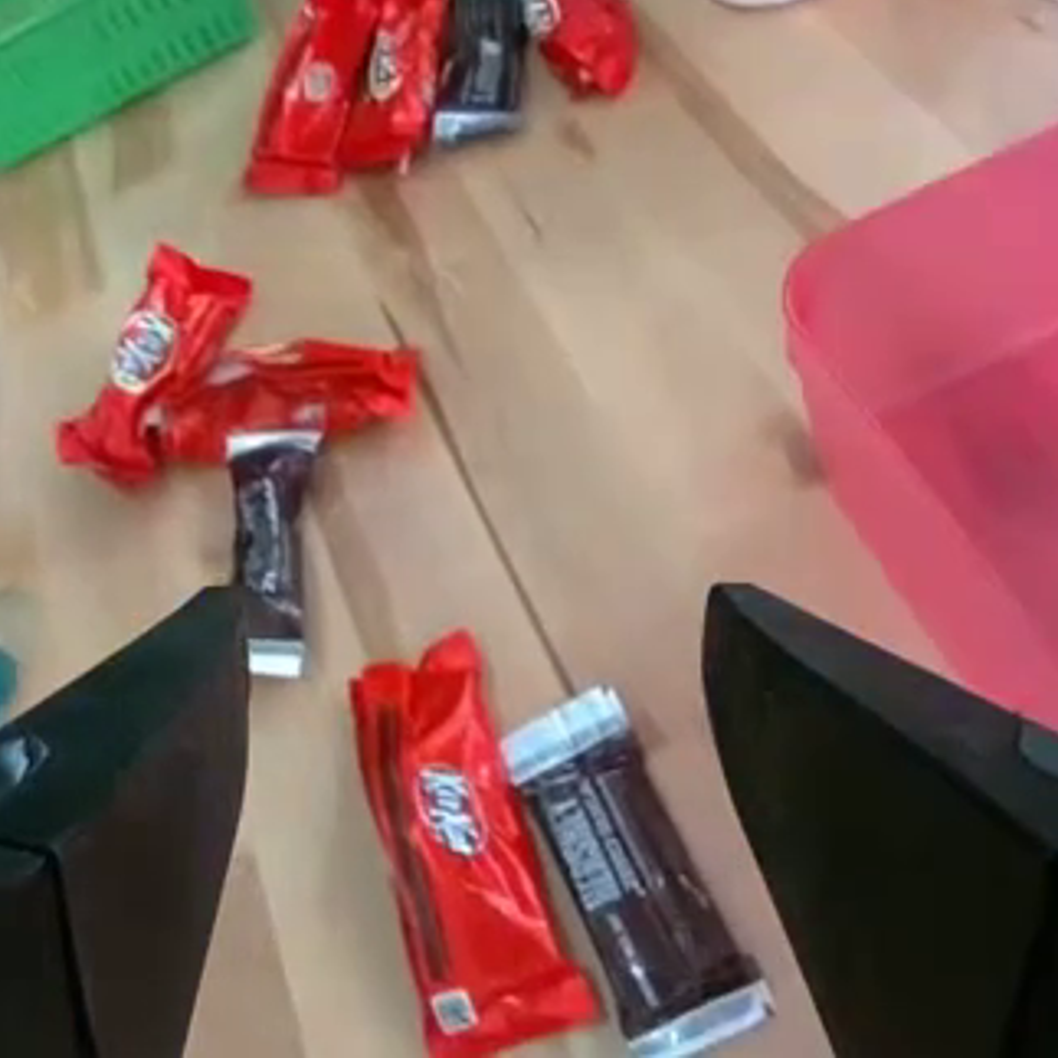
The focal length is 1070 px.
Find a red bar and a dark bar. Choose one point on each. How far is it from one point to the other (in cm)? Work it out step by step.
Red bar: at (460, 830), depth: about 23.9 cm
Dark bar: at (623, 859), depth: about 23.4 cm
Difference in the image plane: about 3.6 cm
Depth difference = 23.9 - 23.4 = 0.5 cm
Straight-line distance = sqrt(difference in the image plane^2 + depth difference^2) = sqrt(3.6^2 + 0.5^2) = 3.6 cm
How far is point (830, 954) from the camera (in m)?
0.083
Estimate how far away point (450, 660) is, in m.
0.268
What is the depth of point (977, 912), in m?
0.066
